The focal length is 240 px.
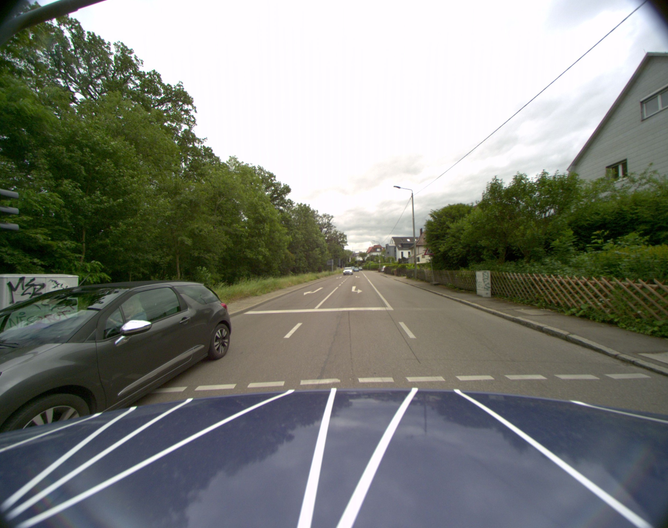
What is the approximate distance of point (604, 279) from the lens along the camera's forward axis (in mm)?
6221

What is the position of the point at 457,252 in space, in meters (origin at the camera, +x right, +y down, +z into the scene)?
(6.78, -0.64, 13.16)

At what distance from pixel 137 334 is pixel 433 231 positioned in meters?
16.4

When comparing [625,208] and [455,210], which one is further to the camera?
[455,210]

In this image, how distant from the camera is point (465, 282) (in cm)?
1247

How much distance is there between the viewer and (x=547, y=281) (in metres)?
7.08

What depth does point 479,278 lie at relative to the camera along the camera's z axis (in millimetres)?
10321

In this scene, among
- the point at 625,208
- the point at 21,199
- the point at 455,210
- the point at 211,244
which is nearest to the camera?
the point at 21,199

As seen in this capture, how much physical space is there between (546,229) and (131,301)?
1256 centimetres

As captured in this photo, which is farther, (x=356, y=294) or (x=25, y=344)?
(x=356, y=294)

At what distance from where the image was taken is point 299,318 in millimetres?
8024

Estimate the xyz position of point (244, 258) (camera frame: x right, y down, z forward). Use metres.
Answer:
(-9.11, -0.52, 24.44)

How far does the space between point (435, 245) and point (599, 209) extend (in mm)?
7487

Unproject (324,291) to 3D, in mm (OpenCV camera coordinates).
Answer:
(-654, 1944, 17053)

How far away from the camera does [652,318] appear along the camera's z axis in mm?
4703

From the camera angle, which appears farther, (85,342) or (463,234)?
(463,234)

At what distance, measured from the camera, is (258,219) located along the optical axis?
24363 millimetres

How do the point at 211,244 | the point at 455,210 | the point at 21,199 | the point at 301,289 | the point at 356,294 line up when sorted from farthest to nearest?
the point at 301,289
the point at 211,244
the point at 455,210
the point at 356,294
the point at 21,199

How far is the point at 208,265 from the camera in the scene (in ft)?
55.6

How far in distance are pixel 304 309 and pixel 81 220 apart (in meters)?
9.20

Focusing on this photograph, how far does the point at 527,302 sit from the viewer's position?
7.96 meters

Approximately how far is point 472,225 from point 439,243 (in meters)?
4.16

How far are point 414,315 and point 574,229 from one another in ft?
26.4
